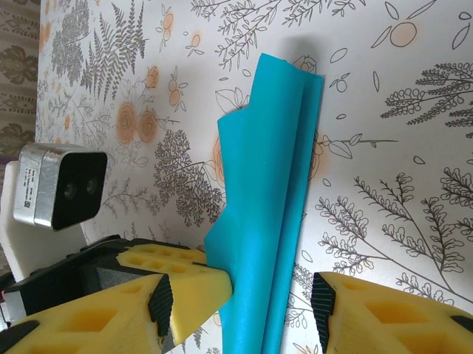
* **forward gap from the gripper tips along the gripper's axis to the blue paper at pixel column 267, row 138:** 54 millimeters.
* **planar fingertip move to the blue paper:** Right: 12 millimeters, up: 33 millimeters.
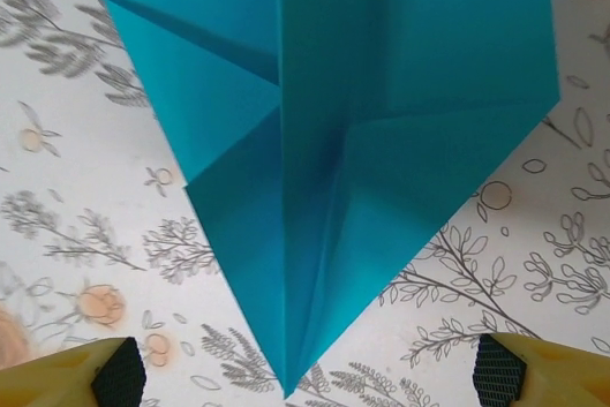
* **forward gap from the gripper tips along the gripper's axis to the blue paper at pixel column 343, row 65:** 50 millimeters.
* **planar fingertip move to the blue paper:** Right: 9 millimeters, up: 50 millimeters.
